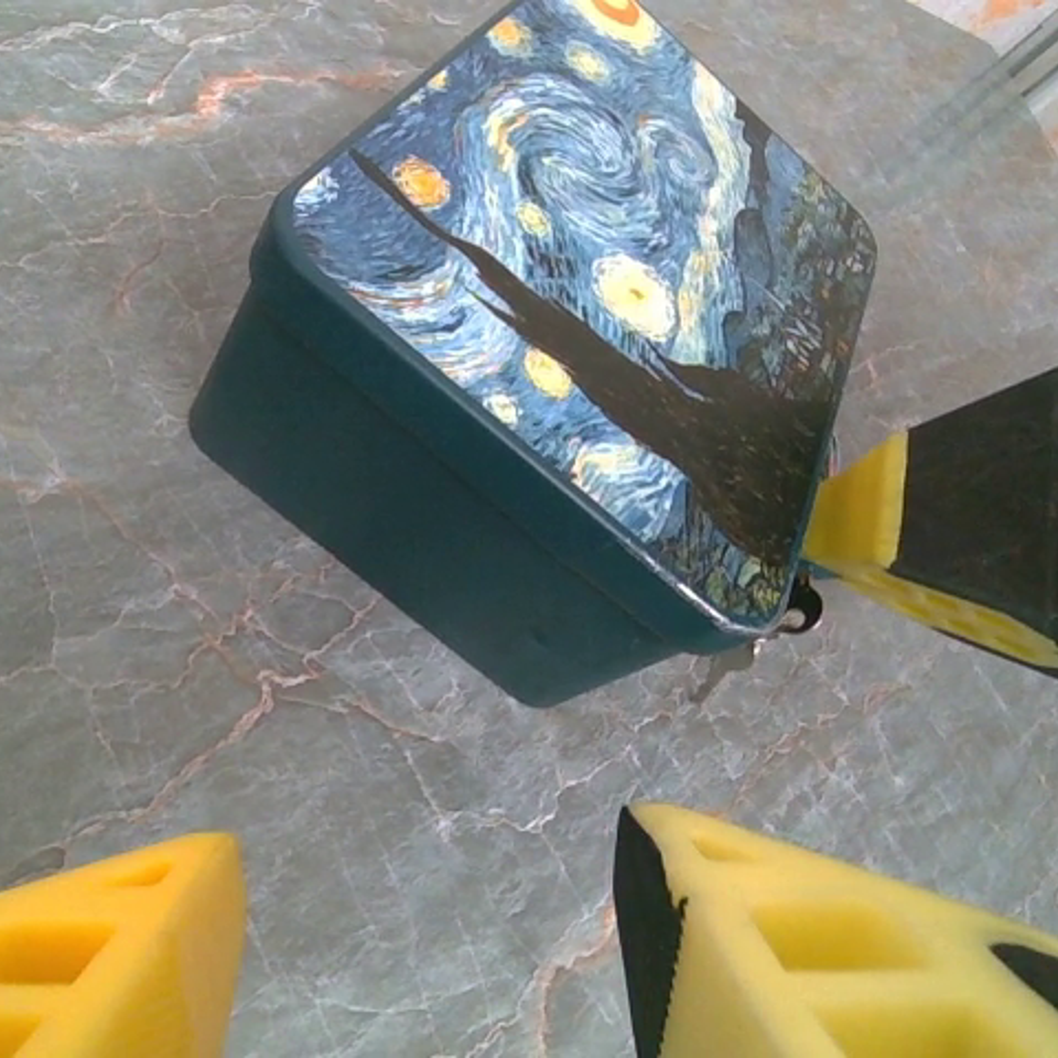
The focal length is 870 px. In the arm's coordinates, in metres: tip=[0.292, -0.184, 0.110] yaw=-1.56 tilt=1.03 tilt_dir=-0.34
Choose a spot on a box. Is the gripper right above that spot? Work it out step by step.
Box: at (532, 364)
Going straight down, the gripper lands at: (190, 912)
Gap right in the picture ≈ 0.037 m
Gap up in the picture ≈ 0.096 m
Picture right, in the arm's axes = (cos(yaw), sin(yaw)) = (cos(-1.56), sin(-1.56)) = (0.011, -1.000)
Picture up, in the arm's axes = (-sin(yaw), cos(yaw)) = (1.000, 0.011)
Move = gap right * picture right + gap up * picture up = 0.037 * (0.011, -1.000) + 0.096 * (1.000, 0.011) = (0.096, -0.036) m
New position = tip + move = (0.292, -0.184) + (0.096, -0.036) = (0.388, -0.220) m
Distance to move = sqrt(0.096^2 + (-0.036)^2) = 0.103 m
Lined up (within 0.02 m)? 0.103 >= 0.02, so no
